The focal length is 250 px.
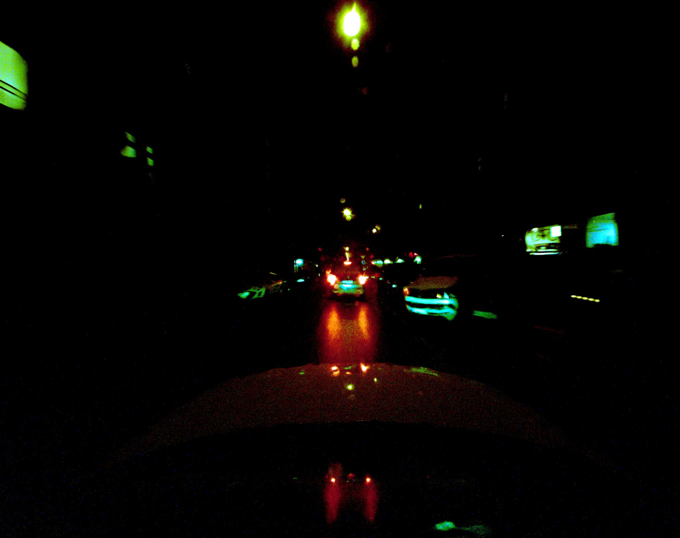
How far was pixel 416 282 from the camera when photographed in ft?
24.7

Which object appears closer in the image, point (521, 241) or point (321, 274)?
point (521, 241)

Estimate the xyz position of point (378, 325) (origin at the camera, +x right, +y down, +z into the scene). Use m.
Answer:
(0.92, 1.53, 6.85)

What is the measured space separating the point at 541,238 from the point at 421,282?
14553 mm

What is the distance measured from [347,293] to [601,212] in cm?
1260

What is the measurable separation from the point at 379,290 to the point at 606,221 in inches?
487

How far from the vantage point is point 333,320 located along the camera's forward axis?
774cm

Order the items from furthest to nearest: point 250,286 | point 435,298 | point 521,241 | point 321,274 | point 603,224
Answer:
point 321,274 → point 521,241 → point 603,224 → point 250,286 → point 435,298

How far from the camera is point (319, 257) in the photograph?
238 feet

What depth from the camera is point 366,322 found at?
7.32m

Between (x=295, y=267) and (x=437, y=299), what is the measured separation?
33.0 meters

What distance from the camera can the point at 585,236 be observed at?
503 inches

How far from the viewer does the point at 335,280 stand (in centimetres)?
1316

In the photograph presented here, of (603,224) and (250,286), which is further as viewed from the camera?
(603,224)

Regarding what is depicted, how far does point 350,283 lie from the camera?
43.0 ft

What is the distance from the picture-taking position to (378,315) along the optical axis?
833cm

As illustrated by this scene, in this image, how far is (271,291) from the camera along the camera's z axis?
519 inches

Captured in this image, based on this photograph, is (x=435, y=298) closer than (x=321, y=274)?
Yes

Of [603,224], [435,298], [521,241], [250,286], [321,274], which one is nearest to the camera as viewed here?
[435,298]

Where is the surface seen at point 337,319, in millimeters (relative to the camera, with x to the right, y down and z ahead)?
(-221, 1598, 7951)

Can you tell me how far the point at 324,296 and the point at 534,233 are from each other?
14400mm

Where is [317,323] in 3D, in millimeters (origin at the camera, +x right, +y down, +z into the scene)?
(-818, 1623, 7491)

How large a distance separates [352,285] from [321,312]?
4.22 metres
